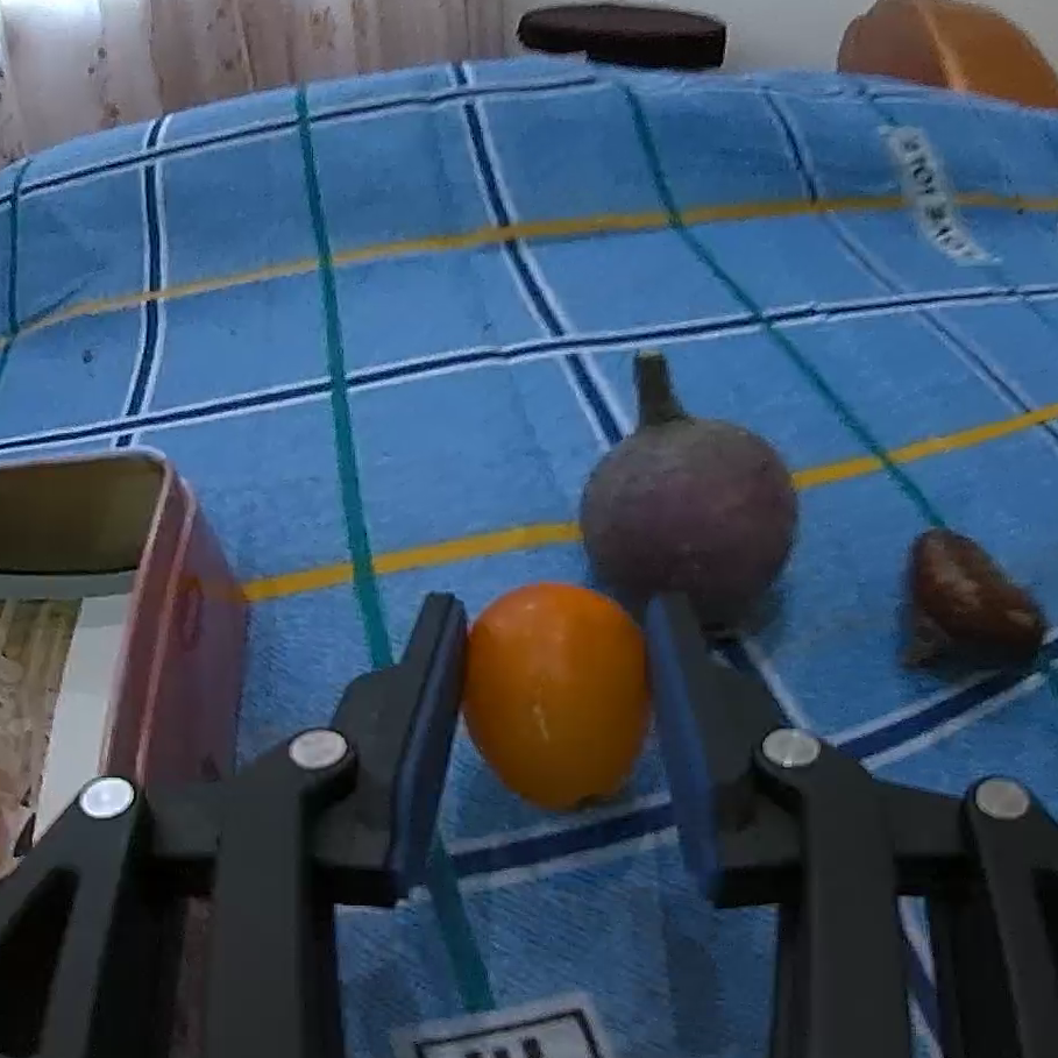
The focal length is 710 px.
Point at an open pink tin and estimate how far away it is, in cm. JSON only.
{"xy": [156, 523], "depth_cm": 12.4}
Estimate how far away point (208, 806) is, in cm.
7.0
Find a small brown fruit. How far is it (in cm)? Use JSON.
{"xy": [973, 602], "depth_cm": 13.6}
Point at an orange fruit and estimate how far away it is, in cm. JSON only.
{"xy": [554, 709], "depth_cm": 10.6}
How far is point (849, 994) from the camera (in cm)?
4.2
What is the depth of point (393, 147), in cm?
29.6
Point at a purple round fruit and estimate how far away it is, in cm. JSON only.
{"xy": [687, 517], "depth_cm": 13.9}
